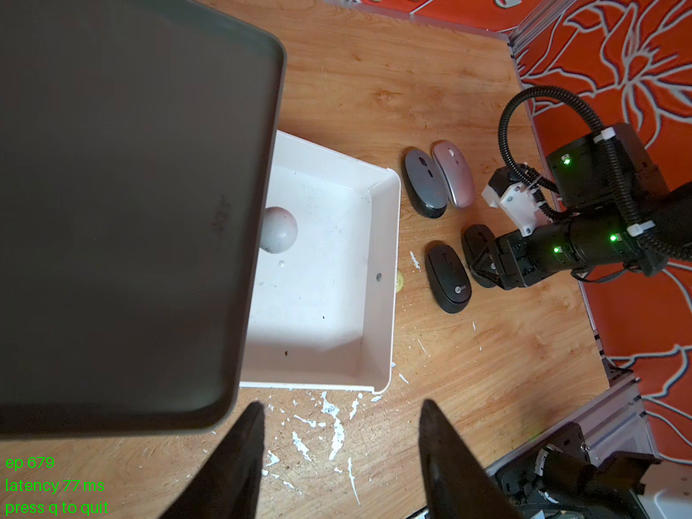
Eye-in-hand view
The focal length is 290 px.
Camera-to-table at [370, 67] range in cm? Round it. 48 centimeters
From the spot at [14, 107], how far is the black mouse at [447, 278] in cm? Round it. 44 centimeters
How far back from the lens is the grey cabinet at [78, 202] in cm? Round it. 12 centimeters
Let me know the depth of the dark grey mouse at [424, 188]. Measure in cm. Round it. 45 centimeters
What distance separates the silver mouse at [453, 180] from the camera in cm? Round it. 48 centimeters
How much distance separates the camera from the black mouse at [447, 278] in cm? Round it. 44 centimeters
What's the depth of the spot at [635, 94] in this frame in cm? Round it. 54 centimeters
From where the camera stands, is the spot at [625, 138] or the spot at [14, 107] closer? the spot at [14, 107]
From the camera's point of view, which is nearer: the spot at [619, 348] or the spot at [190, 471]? the spot at [190, 471]
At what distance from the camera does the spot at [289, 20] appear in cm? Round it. 43 centimeters
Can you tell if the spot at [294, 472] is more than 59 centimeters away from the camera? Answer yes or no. no
